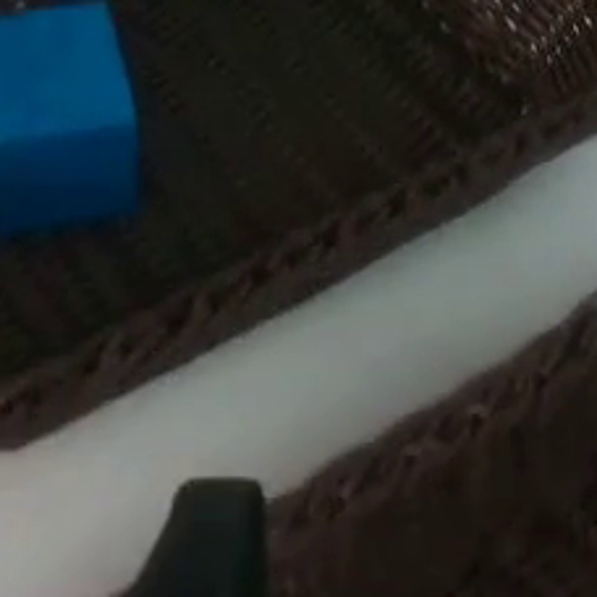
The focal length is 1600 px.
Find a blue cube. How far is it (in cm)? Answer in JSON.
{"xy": [43, 113], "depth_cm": 47.1}
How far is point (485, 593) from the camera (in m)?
0.454
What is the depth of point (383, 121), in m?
0.551
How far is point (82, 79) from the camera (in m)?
0.480
